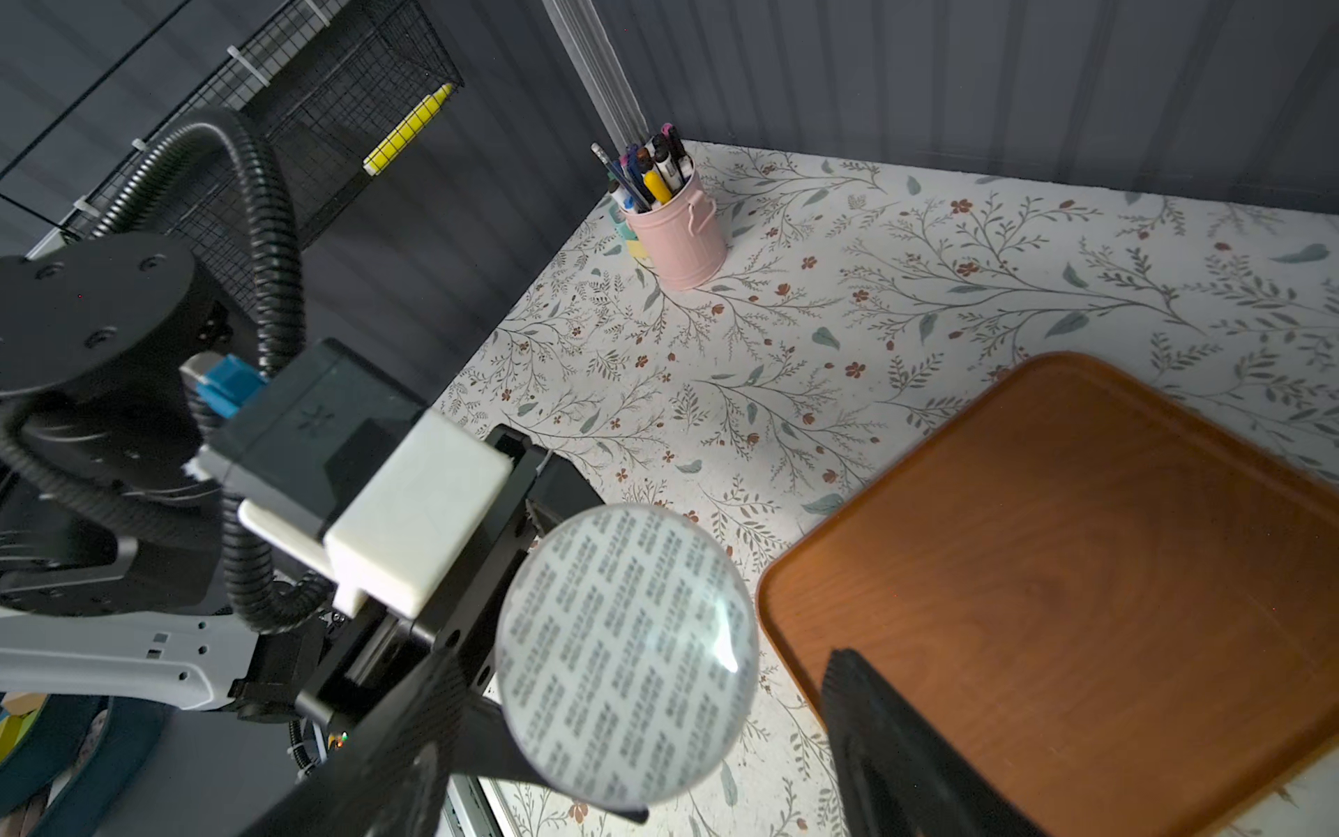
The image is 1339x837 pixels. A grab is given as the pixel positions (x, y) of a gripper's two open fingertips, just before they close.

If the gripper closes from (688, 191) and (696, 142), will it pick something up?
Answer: No

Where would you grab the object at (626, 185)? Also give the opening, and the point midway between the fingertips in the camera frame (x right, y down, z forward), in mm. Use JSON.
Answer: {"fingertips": [[605, 186], [616, 138]], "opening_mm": 76, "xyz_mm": [-39, -246, 496]}

